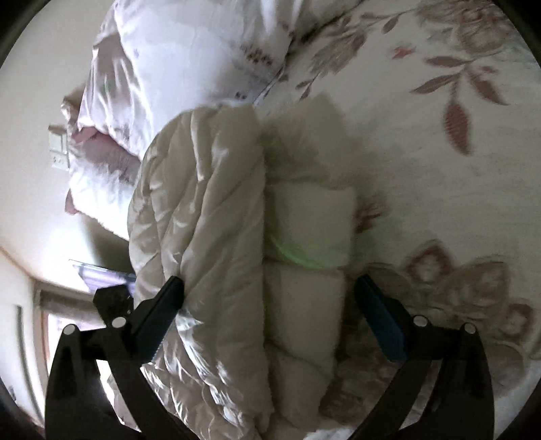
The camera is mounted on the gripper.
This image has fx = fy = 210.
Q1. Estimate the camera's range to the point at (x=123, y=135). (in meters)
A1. ~0.324 meters

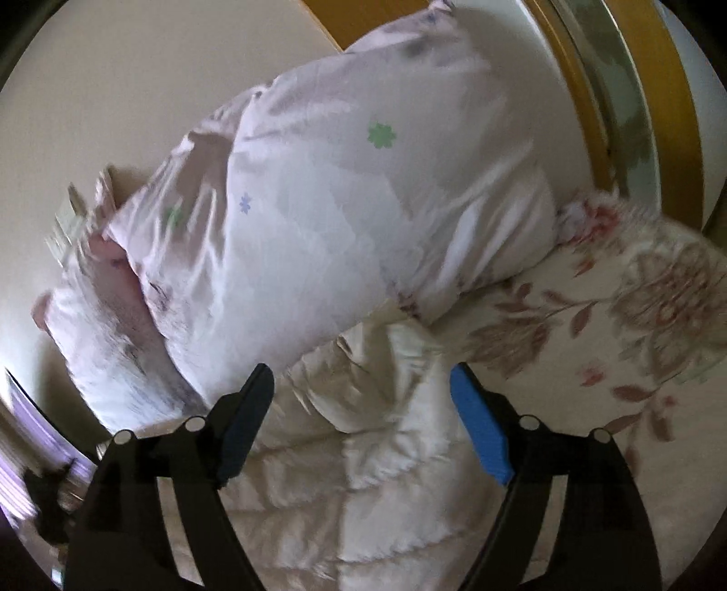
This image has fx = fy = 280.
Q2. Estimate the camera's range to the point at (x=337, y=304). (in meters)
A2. ~0.240 meters

